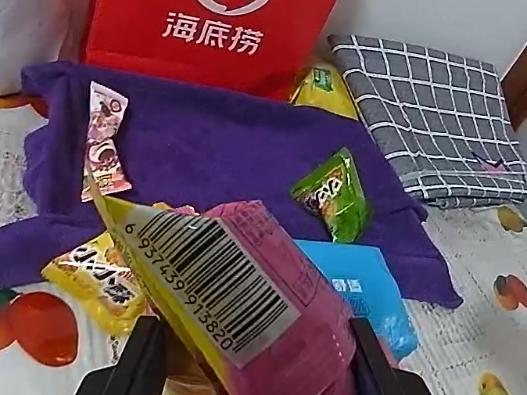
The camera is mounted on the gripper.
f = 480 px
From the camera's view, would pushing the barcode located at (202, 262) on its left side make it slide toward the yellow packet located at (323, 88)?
yes

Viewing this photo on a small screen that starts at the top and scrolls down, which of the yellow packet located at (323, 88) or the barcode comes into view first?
the yellow packet

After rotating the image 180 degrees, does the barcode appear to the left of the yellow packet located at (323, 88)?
no

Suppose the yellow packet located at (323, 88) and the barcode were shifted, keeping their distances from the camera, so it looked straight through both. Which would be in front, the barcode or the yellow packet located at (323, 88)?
the barcode

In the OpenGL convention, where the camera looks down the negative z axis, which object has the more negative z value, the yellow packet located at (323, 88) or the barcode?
the yellow packet

